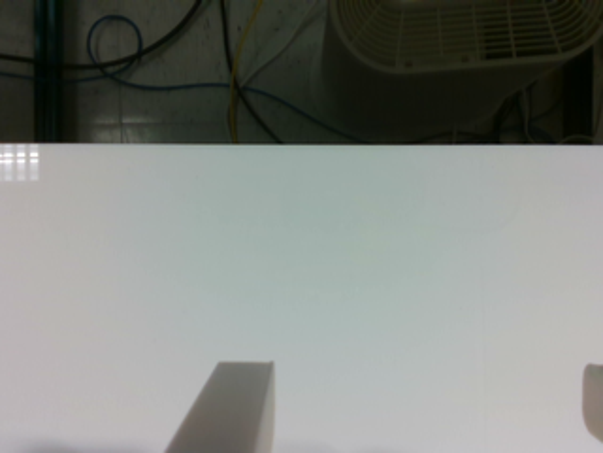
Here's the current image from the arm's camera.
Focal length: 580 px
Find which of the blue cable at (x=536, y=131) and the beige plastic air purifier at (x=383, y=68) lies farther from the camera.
the blue cable

